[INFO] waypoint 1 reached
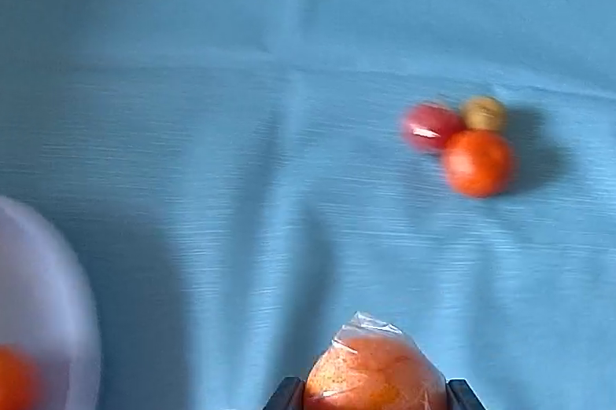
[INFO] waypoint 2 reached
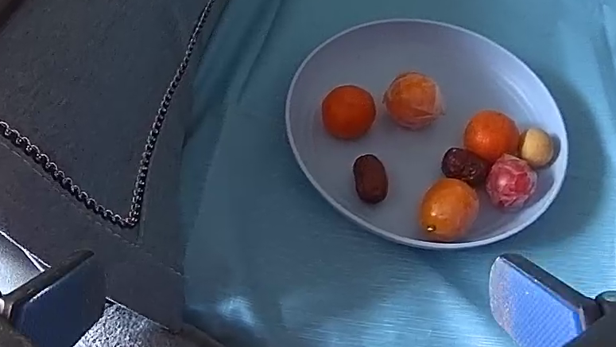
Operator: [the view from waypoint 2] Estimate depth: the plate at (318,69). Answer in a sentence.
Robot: That's 41.9 cm.
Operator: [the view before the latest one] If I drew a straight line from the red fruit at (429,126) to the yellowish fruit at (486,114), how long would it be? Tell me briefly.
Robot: Close to 3.4 cm.
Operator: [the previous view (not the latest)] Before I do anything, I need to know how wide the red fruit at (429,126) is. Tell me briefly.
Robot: The red fruit at (429,126): about 2.8 cm.
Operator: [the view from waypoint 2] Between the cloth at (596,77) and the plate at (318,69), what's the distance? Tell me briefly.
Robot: roughly 23.9 cm
